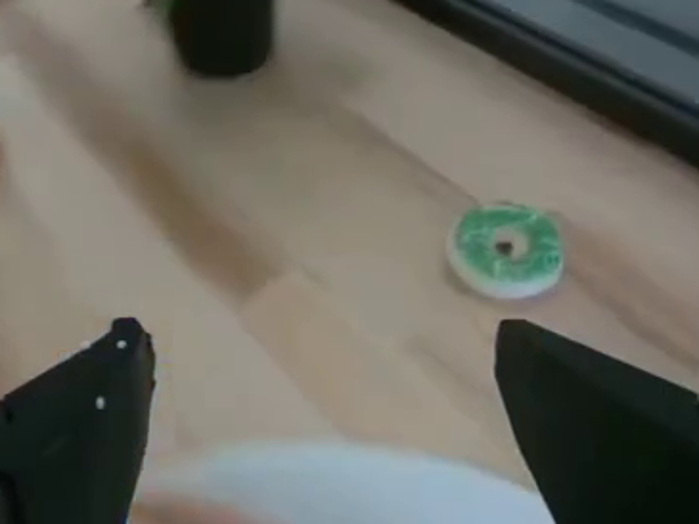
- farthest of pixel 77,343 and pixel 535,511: Pixel 77,343.
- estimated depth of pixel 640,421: 7.7 centimeters.
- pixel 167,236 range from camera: 30.6 centimeters.
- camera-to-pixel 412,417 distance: 25.5 centimeters.
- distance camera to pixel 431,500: 23.4 centimeters.
